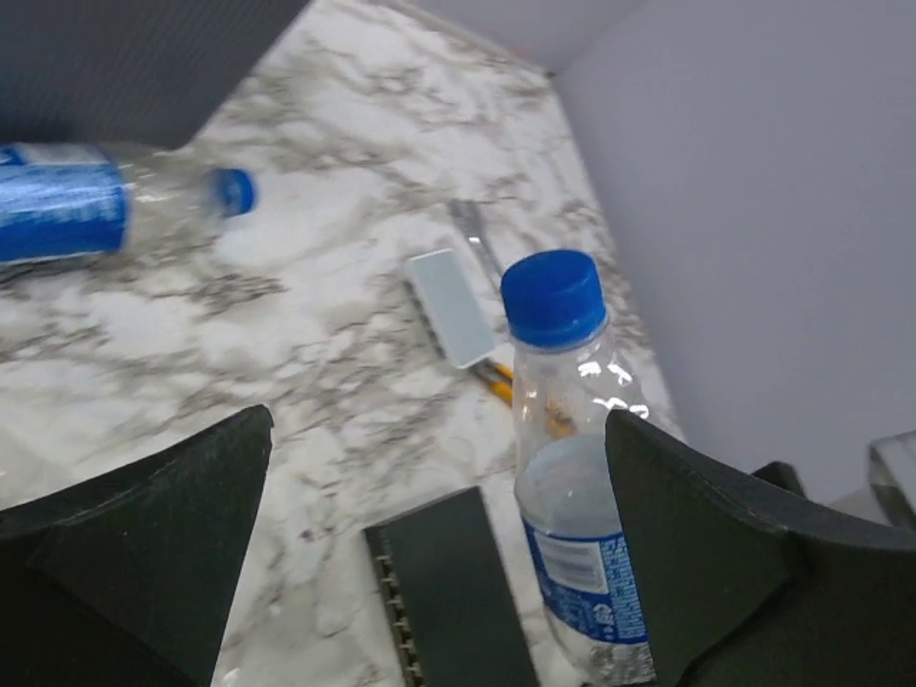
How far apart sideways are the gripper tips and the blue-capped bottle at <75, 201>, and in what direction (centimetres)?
Estimate: 18.0 cm left.
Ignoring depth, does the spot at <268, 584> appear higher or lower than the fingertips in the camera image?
In the camera image, the spot at <268, 584> appears lower than the fingertips.
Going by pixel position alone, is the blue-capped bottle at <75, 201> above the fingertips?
Yes.
